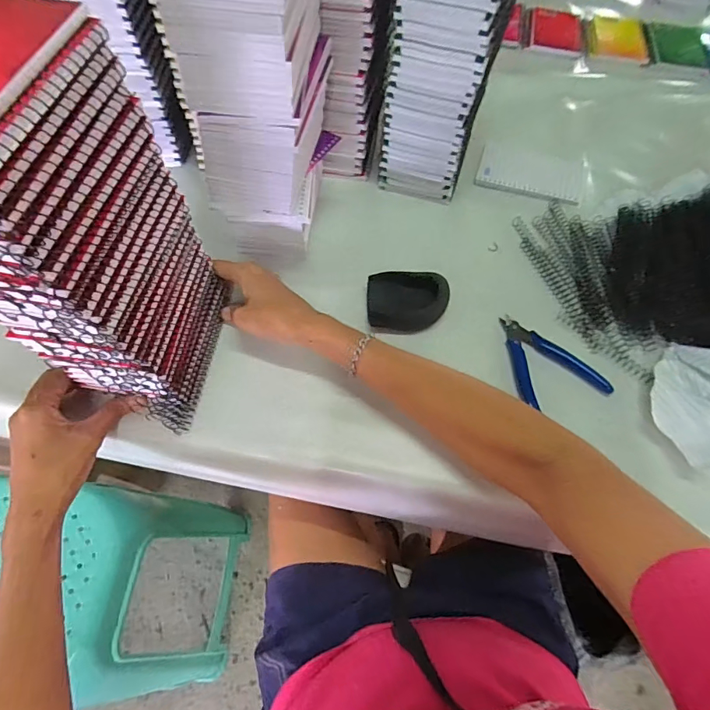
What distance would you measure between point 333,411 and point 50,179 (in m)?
0.284

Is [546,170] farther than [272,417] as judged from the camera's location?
Yes

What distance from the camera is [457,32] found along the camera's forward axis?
1.293 ft

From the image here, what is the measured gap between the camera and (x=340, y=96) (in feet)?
1.559

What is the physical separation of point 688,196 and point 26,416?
680 mm

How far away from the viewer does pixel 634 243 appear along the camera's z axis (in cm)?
49.0

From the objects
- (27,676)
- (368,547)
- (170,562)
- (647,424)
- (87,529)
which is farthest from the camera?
(170,562)

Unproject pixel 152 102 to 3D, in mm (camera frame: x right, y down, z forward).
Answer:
(-225, -281, 483)

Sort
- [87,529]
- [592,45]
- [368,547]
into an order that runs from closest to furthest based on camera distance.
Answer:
1. [368,547]
2. [87,529]
3. [592,45]

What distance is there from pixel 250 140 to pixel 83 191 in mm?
157

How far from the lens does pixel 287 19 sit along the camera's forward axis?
0.280 metres

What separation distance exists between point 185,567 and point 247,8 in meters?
1.134

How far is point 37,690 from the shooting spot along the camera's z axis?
0.289 metres

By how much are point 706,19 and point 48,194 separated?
43.07 inches

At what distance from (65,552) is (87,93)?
0.584 meters

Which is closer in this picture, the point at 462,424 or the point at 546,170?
the point at 462,424

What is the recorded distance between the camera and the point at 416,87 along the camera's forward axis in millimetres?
448

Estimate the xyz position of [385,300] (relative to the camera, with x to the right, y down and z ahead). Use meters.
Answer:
(0.033, -0.058, 0.461)

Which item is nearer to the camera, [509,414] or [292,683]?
[509,414]

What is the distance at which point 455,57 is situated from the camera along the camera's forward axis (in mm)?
414

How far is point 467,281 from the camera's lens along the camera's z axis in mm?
499

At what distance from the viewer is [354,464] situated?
0.410m

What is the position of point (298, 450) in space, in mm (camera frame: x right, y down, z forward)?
(-55, 93, 422)
